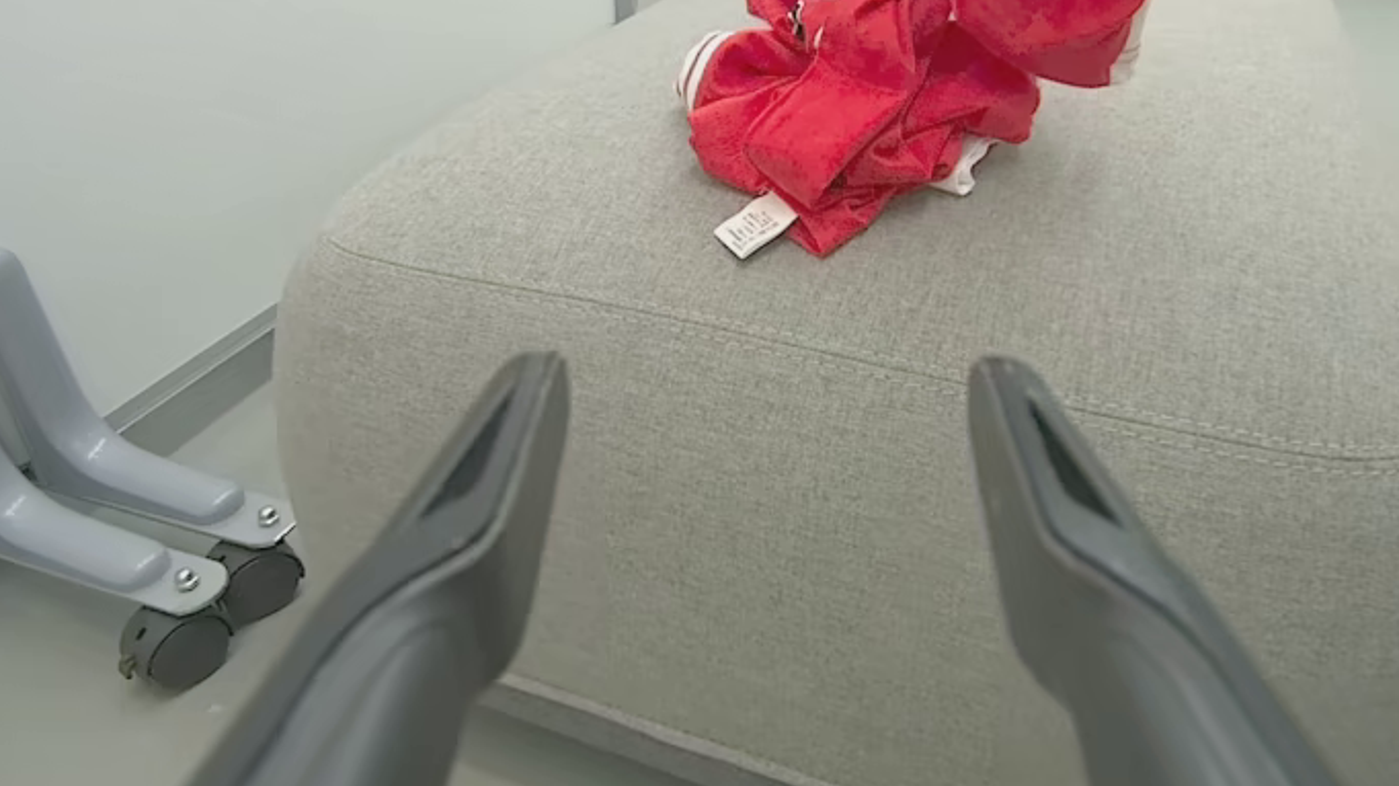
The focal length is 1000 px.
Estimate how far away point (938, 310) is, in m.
0.38
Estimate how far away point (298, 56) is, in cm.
87.3
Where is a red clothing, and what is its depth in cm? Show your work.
Location: (842, 97)
Endpoints: (702, 161), (950, 19)
Size in the image = sqrt((950 - 702)**2 + (161 - 19)**2) = 286 px
True size ~ 11.9 cm
Distance from the camera = focal length * true size / size in the image = 1000 * 11.9 / 286 = 41.6 cm
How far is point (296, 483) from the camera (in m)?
0.51
